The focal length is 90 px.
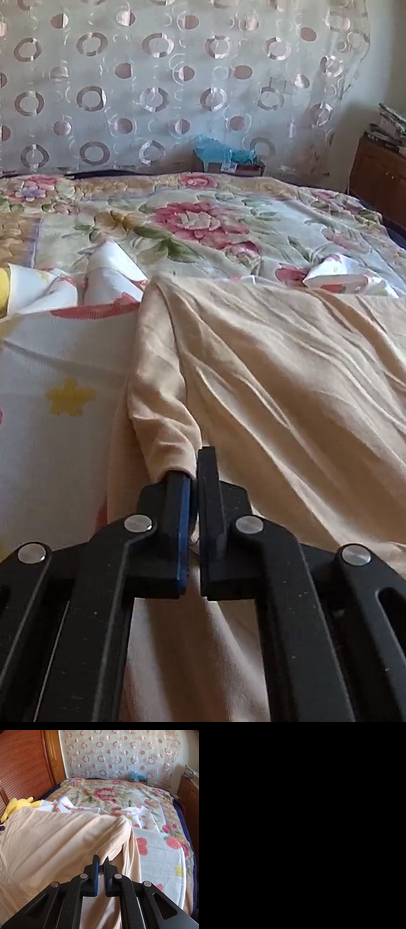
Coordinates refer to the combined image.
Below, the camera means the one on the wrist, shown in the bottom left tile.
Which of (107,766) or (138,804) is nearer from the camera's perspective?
(138,804)

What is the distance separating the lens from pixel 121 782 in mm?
1046

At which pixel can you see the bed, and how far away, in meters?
[154, 806], 0.698 meters

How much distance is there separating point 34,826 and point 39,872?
14.5 centimetres

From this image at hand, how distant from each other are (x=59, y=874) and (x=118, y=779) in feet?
5.906

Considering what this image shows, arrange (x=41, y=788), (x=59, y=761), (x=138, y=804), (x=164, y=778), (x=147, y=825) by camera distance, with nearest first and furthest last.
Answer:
1. (x=147, y=825)
2. (x=138, y=804)
3. (x=41, y=788)
4. (x=164, y=778)
5. (x=59, y=761)

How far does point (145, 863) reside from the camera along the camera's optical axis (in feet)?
0.557

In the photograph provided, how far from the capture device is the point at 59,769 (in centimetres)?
152.6

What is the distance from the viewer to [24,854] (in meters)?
0.166

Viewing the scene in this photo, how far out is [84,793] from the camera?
36.10 inches

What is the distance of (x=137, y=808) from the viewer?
2.157ft

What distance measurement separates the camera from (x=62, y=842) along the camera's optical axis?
0.185 meters

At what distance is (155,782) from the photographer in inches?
51.32

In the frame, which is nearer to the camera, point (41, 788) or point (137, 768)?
point (41, 788)

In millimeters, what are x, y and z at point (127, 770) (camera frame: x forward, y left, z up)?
(1387, -481, 1048)

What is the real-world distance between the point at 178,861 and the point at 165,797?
0.935m

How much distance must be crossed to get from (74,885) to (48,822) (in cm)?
21.5

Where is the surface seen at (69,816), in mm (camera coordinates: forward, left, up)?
(232, 77, 34)
